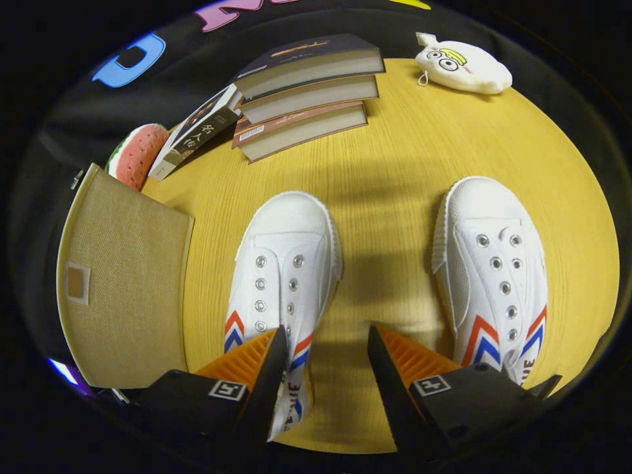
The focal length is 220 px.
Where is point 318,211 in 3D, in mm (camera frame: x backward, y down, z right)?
(-167, -23, 2)

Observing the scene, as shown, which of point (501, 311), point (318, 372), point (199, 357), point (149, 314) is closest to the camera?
point (501, 311)

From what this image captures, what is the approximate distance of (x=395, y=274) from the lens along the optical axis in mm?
165

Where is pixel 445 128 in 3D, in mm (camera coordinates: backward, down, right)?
(-200, -157, 157)

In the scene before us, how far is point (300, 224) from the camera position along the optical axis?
6.49 inches

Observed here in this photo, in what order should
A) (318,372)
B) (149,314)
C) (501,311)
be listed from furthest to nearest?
(149,314) > (318,372) > (501,311)

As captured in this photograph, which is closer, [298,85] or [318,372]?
[318,372]

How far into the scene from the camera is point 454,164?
0.588 feet

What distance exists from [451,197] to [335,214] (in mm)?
106

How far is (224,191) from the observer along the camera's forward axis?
0.272m

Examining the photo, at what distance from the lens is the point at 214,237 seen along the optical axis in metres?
0.246

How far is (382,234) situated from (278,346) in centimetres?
13.1

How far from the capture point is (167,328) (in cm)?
19.6

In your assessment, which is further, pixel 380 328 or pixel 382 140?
pixel 382 140

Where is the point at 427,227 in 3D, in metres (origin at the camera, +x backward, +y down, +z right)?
(-0.168, -0.010, 0.096)

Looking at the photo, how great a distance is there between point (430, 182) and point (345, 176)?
0.087 meters

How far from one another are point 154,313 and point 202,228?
0.143 m

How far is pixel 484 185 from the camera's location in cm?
12.6

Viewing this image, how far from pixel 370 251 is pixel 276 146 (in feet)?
0.639

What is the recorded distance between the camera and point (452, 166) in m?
0.179

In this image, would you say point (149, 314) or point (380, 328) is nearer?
point (380, 328)

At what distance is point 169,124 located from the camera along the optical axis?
55.6 cm

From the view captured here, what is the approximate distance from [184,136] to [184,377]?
37.7cm
